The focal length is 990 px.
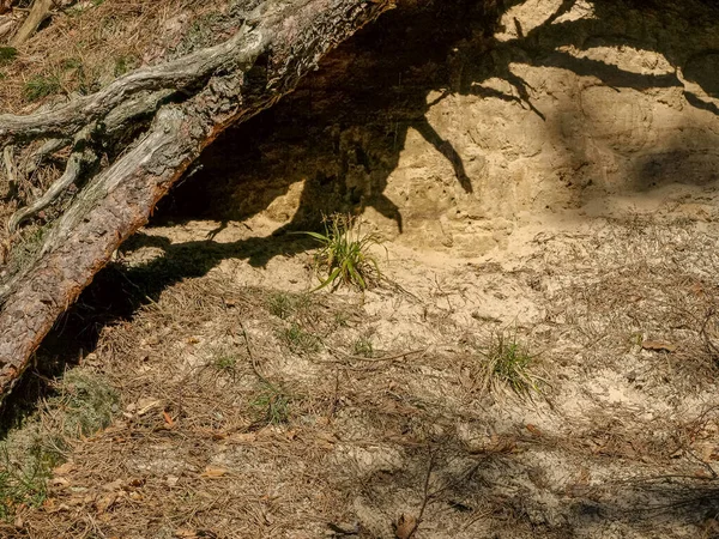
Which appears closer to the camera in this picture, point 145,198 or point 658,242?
point 145,198

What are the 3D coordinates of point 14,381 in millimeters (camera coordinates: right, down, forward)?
(-1687, 549, 4859)

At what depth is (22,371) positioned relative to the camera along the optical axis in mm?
4898

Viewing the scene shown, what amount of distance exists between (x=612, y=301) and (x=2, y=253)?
144 inches

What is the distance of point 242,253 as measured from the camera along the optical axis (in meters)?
6.43

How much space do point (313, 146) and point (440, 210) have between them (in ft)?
3.24

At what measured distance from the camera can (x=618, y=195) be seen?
682 cm

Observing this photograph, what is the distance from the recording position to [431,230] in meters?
6.85

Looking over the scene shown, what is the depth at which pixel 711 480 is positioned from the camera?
4.95 metres

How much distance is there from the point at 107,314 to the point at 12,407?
2.66 ft

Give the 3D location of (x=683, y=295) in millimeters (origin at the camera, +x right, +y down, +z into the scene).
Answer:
(2042, 162, 6250)

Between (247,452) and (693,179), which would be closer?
(247,452)

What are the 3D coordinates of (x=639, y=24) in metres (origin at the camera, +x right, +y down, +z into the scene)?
(1.98, -1.73, 7.01)

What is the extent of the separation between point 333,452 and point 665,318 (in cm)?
240

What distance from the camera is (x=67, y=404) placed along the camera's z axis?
16.8 feet

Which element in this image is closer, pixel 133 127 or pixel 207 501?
pixel 207 501

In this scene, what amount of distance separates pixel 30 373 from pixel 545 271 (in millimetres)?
3267

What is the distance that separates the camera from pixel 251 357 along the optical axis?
553cm

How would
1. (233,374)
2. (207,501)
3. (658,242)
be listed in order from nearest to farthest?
(207,501) → (233,374) → (658,242)

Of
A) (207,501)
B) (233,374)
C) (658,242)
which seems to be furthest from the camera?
(658,242)

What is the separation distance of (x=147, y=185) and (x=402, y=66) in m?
2.28

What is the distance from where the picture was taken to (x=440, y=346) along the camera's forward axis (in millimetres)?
5934

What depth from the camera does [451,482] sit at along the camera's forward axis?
4.84m
